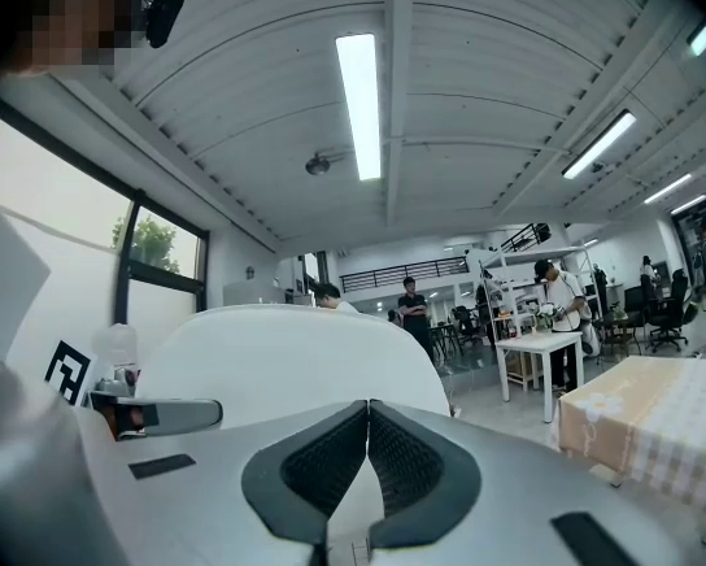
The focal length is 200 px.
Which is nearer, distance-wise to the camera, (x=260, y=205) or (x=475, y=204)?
(x=260, y=205)

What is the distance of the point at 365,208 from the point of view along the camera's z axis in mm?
2670

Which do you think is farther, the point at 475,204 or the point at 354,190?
the point at 475,204

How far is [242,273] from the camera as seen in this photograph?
216.6 centimetres

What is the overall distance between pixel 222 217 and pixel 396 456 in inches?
97.98

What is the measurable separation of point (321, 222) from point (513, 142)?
264.0cm

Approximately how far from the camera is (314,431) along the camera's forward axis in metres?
0.07

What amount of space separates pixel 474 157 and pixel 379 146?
1344 millimetres

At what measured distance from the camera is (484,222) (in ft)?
9.27

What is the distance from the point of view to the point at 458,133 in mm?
1529

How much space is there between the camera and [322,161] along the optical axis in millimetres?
1405

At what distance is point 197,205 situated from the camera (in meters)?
1.59

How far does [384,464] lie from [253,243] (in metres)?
2.84

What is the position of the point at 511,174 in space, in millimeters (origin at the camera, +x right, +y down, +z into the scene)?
(2117, -1544, 2024)

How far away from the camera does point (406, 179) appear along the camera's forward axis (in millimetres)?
2199

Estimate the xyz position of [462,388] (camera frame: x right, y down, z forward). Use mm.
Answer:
(1578, 1516, 2319)

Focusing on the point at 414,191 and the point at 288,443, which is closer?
the point at 288,443
